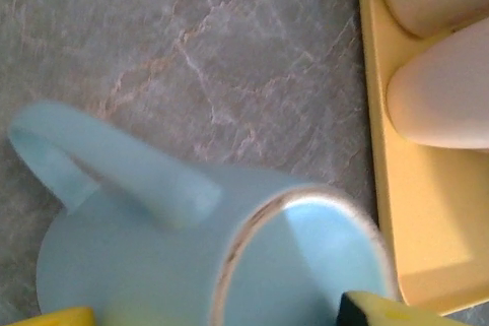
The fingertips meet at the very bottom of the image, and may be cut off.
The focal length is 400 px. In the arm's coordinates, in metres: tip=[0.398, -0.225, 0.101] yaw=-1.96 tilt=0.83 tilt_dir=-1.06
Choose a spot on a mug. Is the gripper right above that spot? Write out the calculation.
Mug: pixel (144, 299)
Spot straight below the gripper: (215, 315)
Error right in the picture ≈ -0.018 m
Error up in the picture ≈ 0.005 m
Picture right, in the arm's axes = (cos(yaw), sin(yaw)) = (cos(-1.96), sin(-1.96)) = (-0.379, -0.925)
Picture up, in the arm's axes = (-sin(yaw), cos(yaw)) = (0.925, -0.379)
Move = error right × picture right + error up × picture up = -0.018 × (-0.379, -0.925) + 0.005 × (0.925, -0.379) = (0.011, 0.015) m
Goal = tip + move = (0.398, -0.225) + (0.011, 0.015) = (0.409, -0.210) m
Length of the move = √(0.011² + 0.015²) = 0.019 m
Lined up (within 0.02 m)? 0.019 < 0.02, so yes
